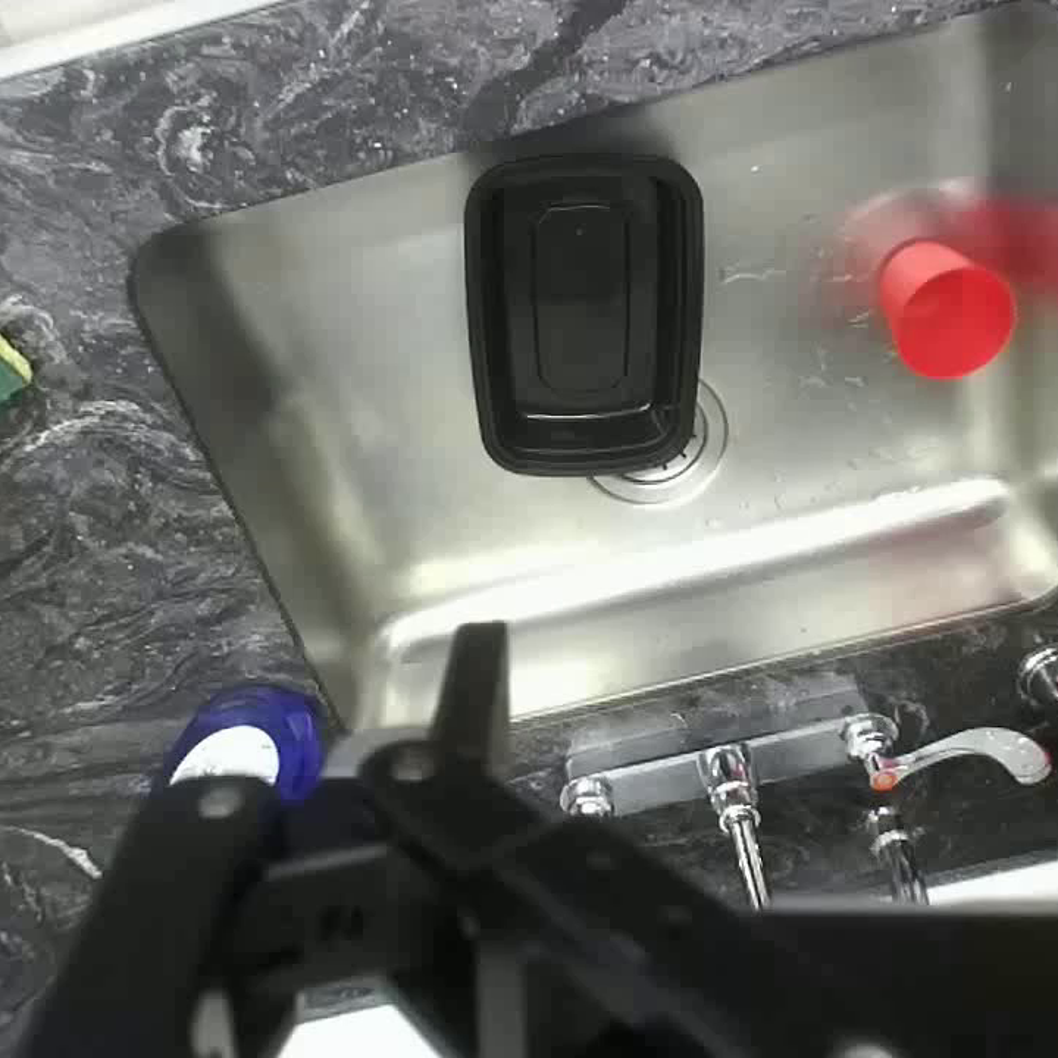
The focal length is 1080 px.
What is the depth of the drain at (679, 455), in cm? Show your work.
Real span: about 9.8 cm
Edge pixels: (629, 500), (724, 416)
Span in the image = sqrt((724 - 629)^2 + (500 - 416)^2) = 127 px
Distance from the camera = focal length * real span / span in the image = 1080 * 9.8 / 127 = 83.3 cm
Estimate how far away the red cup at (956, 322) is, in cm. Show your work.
Real span: about 9.1 cm
Edge pixels: (879, 280), (1001, 347)
Span in the image = sqrt((1001 - 879)^2 + (347 - 280)^2) = 139 px
Distance from the camera = focal length * real span / span in the image = 1080 * 9.1 / 139 = 70.7 cm
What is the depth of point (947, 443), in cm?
83.0
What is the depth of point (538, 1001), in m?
0.099
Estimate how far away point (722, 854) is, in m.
0.844
